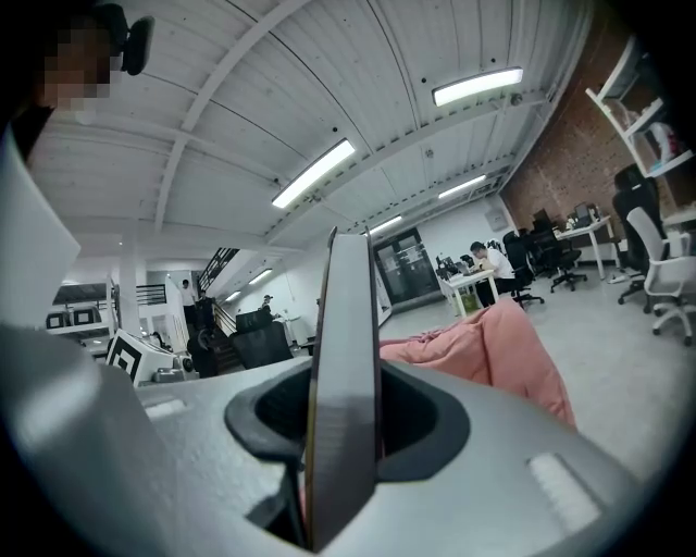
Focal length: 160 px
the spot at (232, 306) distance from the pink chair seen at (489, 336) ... 6.75 m
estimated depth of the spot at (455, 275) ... 2.72 m
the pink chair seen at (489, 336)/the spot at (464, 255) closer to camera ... the pink chair seen at (489, 336)
